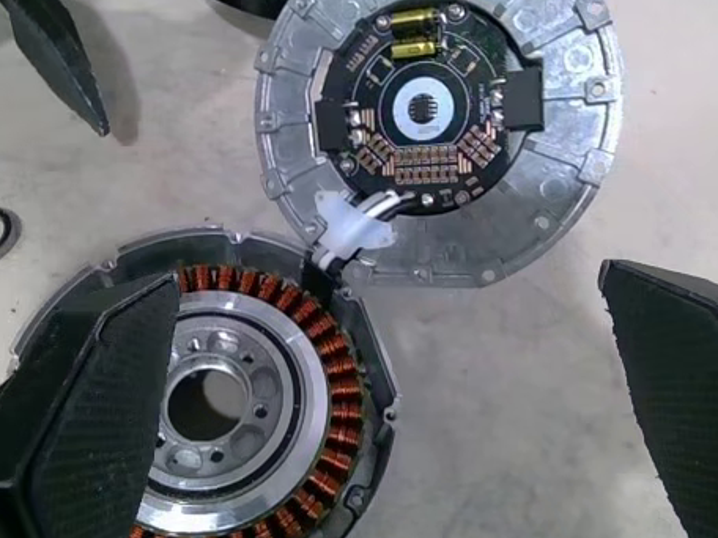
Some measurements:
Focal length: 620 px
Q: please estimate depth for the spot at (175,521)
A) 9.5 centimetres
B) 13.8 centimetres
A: B
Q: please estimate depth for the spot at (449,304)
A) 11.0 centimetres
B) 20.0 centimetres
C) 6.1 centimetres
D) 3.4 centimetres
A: B
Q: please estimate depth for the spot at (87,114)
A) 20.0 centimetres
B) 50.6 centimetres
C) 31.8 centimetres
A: A
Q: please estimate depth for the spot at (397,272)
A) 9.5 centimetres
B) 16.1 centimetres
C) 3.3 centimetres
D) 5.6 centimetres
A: B
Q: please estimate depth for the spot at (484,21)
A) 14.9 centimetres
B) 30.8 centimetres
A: A
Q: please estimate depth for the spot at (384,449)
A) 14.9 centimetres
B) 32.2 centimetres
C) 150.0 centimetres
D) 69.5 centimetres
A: A
